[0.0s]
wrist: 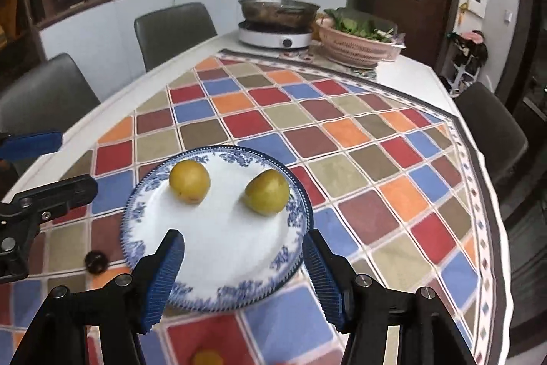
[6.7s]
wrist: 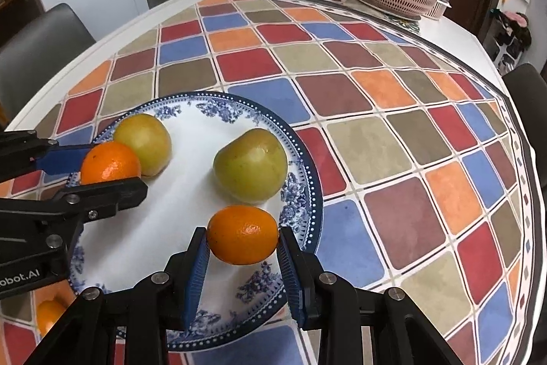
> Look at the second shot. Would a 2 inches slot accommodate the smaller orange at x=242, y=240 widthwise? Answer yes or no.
yes
